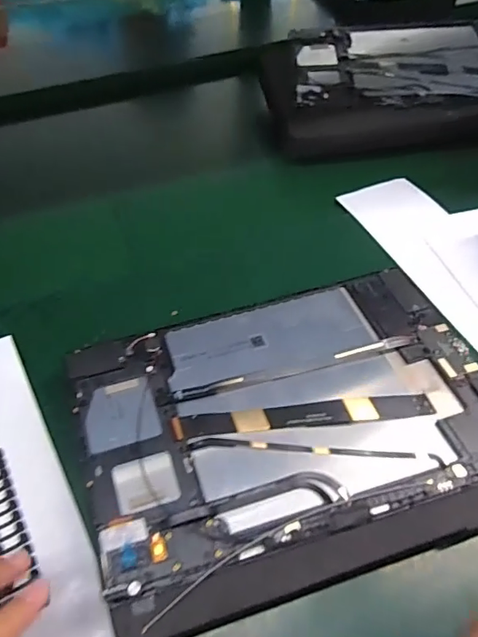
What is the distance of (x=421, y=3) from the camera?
2.335ft

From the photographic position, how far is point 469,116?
1.569ft

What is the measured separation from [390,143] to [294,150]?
91 millimetres

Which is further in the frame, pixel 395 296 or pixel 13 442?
pixel 395 296

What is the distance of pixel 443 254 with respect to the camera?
0.407m

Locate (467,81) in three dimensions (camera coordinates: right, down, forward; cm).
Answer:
(21.8, -22.9, 50.0)

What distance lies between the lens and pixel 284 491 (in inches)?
10.03

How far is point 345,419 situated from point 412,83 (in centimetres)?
37.9

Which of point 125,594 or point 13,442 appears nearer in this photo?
point 125,594

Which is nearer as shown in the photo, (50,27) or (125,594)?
(125,594)

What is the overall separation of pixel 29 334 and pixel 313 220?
25.6 centimetres

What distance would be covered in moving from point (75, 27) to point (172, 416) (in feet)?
4.081

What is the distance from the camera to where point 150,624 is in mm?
214

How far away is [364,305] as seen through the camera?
334 millimetres

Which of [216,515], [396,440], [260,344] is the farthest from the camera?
[260,344]

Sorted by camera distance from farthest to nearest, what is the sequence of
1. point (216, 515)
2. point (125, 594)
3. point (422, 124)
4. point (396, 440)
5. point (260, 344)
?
point (422, 124), point (260, 344), point (396, 440), point (216, 515), point (125, 594)

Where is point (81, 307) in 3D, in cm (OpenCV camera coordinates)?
(-12.1, -0.8, 35.2)

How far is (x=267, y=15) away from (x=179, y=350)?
879 millimetres

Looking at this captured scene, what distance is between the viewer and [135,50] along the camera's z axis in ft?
4.114

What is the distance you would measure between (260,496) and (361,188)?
31.0 cm

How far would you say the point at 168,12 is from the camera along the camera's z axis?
1.182 m

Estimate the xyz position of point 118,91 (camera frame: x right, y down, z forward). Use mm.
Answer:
(-252, -466, 975)

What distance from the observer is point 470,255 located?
40.7 cm
